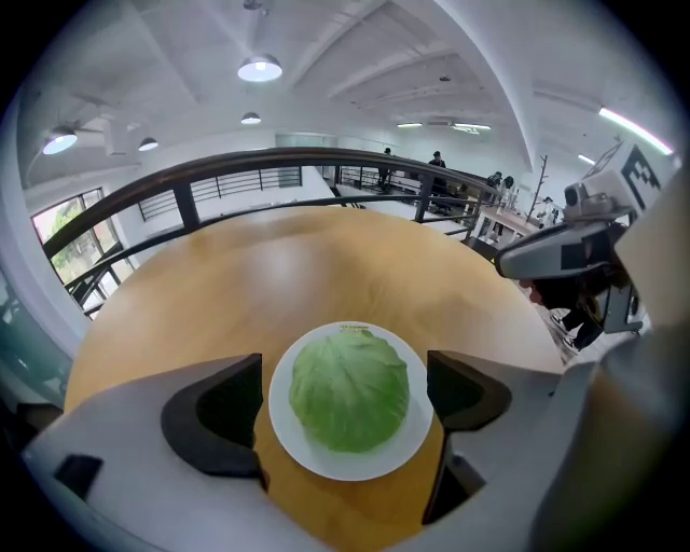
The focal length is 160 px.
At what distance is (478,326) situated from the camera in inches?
7.81

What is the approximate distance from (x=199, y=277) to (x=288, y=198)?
237.33 inches

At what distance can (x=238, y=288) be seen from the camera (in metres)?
0.24

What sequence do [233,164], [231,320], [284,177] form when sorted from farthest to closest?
[284,177] > [233,164] > [231,320]

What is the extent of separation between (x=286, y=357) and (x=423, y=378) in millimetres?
147

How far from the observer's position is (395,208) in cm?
418.4

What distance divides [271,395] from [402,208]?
4.68m

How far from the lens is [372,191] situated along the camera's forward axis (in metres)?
5.10

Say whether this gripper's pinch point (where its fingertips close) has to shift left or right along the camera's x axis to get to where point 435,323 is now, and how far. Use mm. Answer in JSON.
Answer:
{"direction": "right", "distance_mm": 119}

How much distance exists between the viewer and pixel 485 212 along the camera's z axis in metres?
1.23

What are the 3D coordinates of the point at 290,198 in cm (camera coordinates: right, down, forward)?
(-190.9, -268.1, 533.8)

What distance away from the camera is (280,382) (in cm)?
13.5

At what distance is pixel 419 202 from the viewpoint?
1047mm

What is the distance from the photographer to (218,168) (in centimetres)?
41.8

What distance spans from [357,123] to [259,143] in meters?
3.80

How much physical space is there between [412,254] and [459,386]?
1.039ft

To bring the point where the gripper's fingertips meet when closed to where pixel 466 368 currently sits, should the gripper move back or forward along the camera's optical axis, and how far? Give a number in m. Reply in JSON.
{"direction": "back", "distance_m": 0.042}

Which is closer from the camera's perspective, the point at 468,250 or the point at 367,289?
the point at 367,289

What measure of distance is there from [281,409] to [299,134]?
721.2 centimetres

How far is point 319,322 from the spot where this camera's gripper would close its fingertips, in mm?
99

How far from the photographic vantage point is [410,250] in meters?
0.37

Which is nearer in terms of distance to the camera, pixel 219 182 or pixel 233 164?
pixel 233 164

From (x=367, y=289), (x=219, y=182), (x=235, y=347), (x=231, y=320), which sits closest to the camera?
(x=235, y=347)

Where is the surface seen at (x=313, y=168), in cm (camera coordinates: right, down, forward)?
(-104.7, -357.5, 489.6)

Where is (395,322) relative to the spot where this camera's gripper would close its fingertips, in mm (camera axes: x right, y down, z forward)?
(60, 12, 96)

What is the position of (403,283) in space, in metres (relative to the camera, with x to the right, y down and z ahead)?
(0.104, 0.016, 0.272)

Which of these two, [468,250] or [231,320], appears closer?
[231,320]
